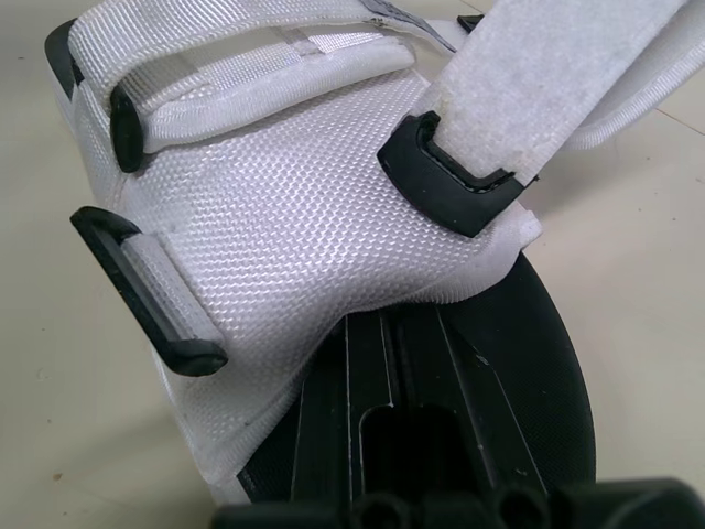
Based on this photo, what's the distance between the spot at [245, 165] and the spot at [119, 511]?
1) 6 inches
2) 3 inches

2

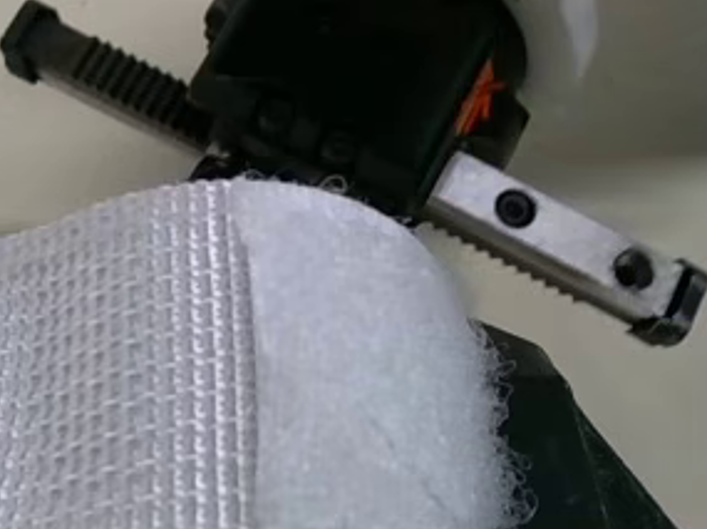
Based on this photo, what's the distance between the spot at [18, 329] and the spot at [432, 428], in inches? Roughly is fine.

1 inch.

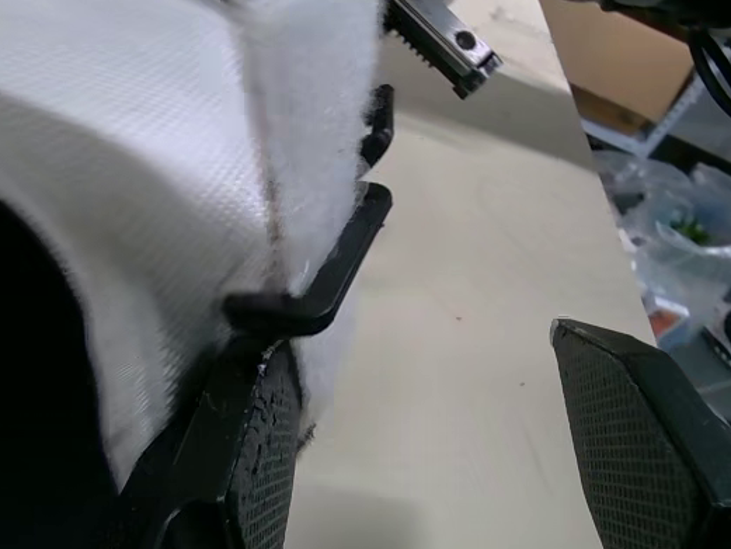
Based on this photo, what's the distance between the spot at [243, 82] and the spot at [418, 52]?
1) 4 inches
2) 1 inch
3) 2 inches

1

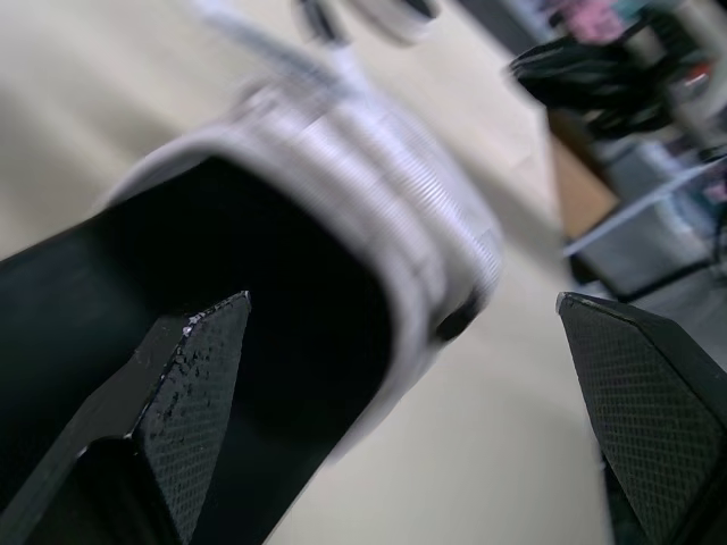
Based on this photo, what's the distance between the spot at [205, 413] and the spot at [552, 246]?
1) 12 inches
2) 6 inches
3) 8 inches
4) 4 inches

1

